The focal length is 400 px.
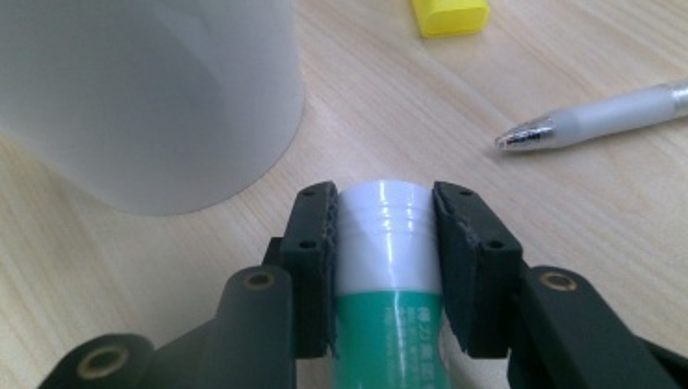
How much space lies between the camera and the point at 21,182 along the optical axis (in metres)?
0.126

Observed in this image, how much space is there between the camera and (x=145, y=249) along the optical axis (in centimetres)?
11.6

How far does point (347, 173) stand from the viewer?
0.124m

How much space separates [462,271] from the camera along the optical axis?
0.077 meters

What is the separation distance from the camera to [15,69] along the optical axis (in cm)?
6.4

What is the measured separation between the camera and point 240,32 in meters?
0.084

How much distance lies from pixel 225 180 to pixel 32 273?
60mm

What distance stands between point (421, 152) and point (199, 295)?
0.077 metres

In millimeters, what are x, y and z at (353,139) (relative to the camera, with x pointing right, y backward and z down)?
(3, -129, -18)

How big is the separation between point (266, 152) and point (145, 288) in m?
0.050

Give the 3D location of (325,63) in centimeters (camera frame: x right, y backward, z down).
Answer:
(-0.7, -14.3, -4.7)

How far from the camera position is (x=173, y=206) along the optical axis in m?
0.115

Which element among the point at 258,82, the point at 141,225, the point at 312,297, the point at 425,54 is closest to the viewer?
the point at 312,297

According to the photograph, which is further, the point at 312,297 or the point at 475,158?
the point at 475,158

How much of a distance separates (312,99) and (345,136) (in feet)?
0.062

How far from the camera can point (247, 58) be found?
90mm

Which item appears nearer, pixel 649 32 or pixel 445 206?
pixel 445 206
